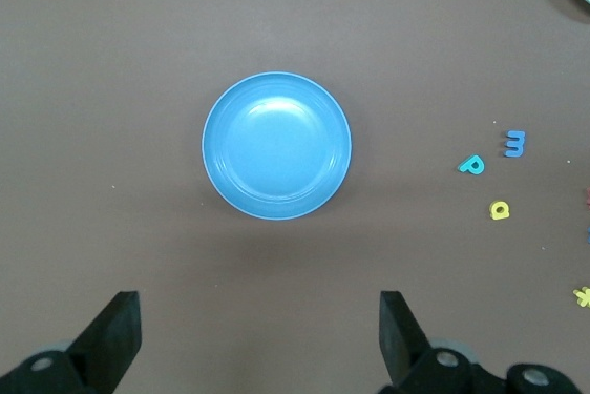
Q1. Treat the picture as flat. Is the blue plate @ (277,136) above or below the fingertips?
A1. above

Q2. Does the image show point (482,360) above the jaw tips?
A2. no

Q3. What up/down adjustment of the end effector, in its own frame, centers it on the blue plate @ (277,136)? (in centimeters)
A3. up 4

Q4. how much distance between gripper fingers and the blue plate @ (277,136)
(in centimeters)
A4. 40

